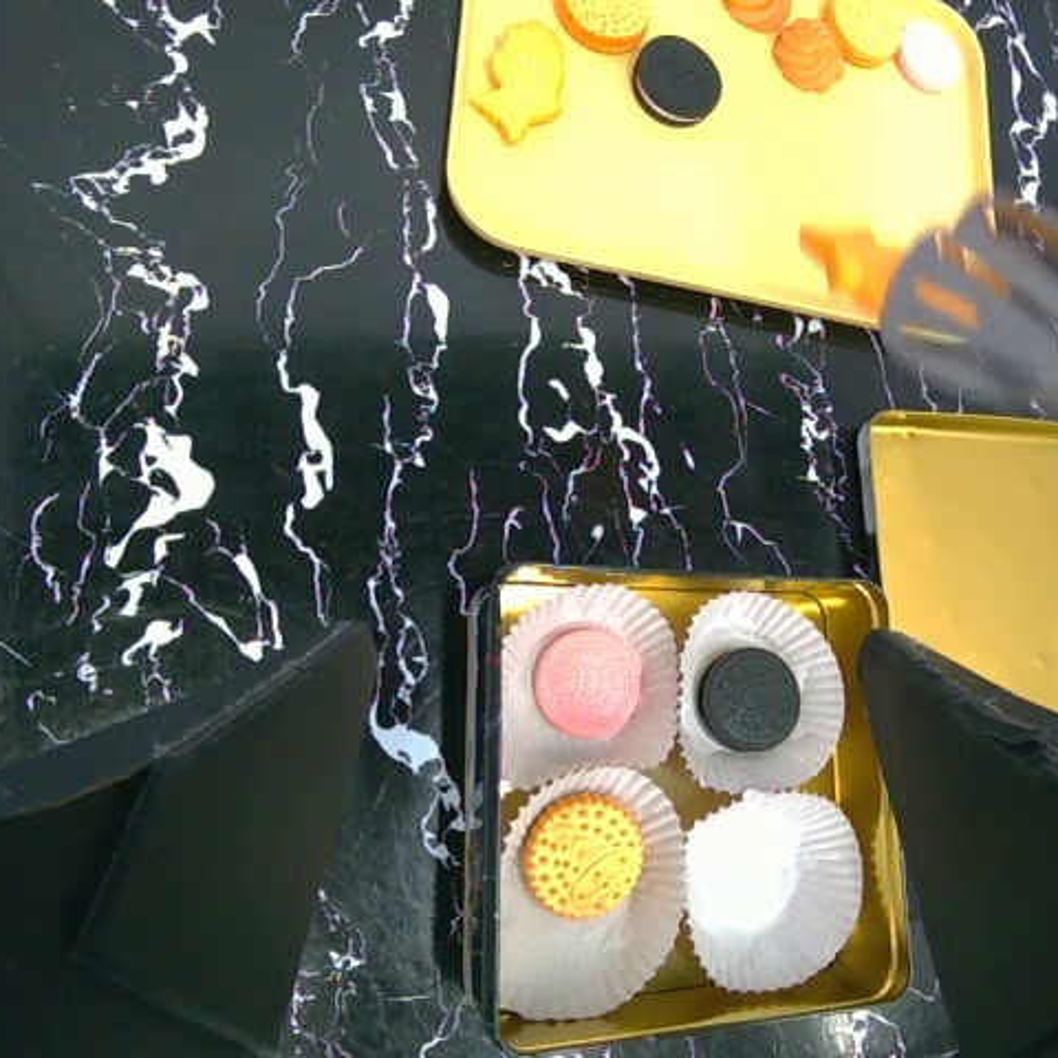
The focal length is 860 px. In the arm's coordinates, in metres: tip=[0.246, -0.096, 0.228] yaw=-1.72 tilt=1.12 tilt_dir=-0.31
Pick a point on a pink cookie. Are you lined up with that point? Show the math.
Pink cookie: pixel (587, 682)
Going straight down, the gripper lands at: (441, 697)
Gap right in the image ≈ 0.057 m
Gap up in the image ≈ 0.007 m
Image right, in the arm's axes = (cos(yaw), sin(yaw)) = (cos(-1.72), sin(-1.72)) = (-0.149, -0.989)
Image up, in the arm's axes = (-sin(yaw), cos(yaw)) = (0.989, -0.149)
Move = gap right · image right + gap up · image up = 0.057 · (-0.149, -0.989) + 0.007 · (0.989, -0.149) = (-0.002, -0.057) m
Target = tip + move = (0.246, -0.096) + (-0.002, -0.057) = (0.244, -0.153) m
Distance to move = √((-0.002)² + (-0.057)²) = 0.057 m
Lined up (within 0.02 m)? 0.057 ≥ 0.02, so no
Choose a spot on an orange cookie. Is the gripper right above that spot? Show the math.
Orange cookie: pixel (583, 858)
Going straight down, the gripper lands at: (441, 697)
Gap right in the image ≈ 0.056 m
Gap up in the image ≈ -0.062 m
Image right, in the arm's axes = (cos(yaw), sin(yaw)) = (cos(-1.72), sin(-1.72)) = (-0.149, -0.989)
Image up, in the arm's axes = (-sin(yaw), cos(yaw)) = (0.989, -0.149)
Move = gap right · image right + gap up · image up = 0.056 · (-0.149, -0.989) + (-0.062) · (0.989, -0.149) = (-0.070, -0.046) m
Target = tip + move = (0.246, -0.096) + (-0.070, -0.046) = (0.176, -0.142) m
Distance to move = √((-0.070)² + (-0.046)²) = 0.084 m
Lined up (within 0.02 m)? 0.084 ≥ 0.02, so no
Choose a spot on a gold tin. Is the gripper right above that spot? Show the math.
Gold tin: pixel (679, 1001)
Going straight down, the gripper lands at: (441, 697)
Gap right in the image ≈ 0.095 m
Gap up in the image ≈ -0.116 m
Image right, in the arm's axes = (cos(yaw), sin(yaw)) = (cos(-1.72), sin(-1.72)) = (-0.149, -0.989)
Image up, in the arm's axes = (-sin(yaw), cos(yaw)) = (0.989, -0.149)
Move = gap right · image right + gap up · image up = 0.095 · (-0.149, -0.989) + (-0.116) · (0.989, -0.149) = (-0.129, -0.077) m
Target = tip + move = (0.246, -0.096) + (-0.129, -0.077) = (0.117, -0.173) m
Distance to move = √((-0.129)² + (-0.077)²) = 0.150 m
Lined up (within 0.02 m)? 0.150 ≥ 0.02, so no
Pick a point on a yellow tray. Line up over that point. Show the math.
Yellow tray: pixel (699, 208)
Going straight down, the gripper lands at: (441, 697)
Gap right in the image ≈ 0.113 m
Gap up in the image ≈ 0.246 m
Image right, in the arm's axes = (cos(yaw), sin(yaw)) = (cos(-1.72), sin(-1.72)) = (-0.149, -0.989)
Image up, in the arm's axes = (-sin(yaw), cos(yaw)) = (0.989, -0.149)
Move = gap right · image right + gap up · image up = 0.113 · (-0.149, -0.989) + 0.246 · (0.989, -0.149) = (0.226, -0.148) m
Target = tip + move = (0.246, -0.096) + (0.226, -0.148) = (0.472, -0.244) m
Distance to move = √(0.226² + (-0.148)²) = 0.270 m
Lined up before the move (within 0.02 m)? 0.270 ≥ 0.02, so no
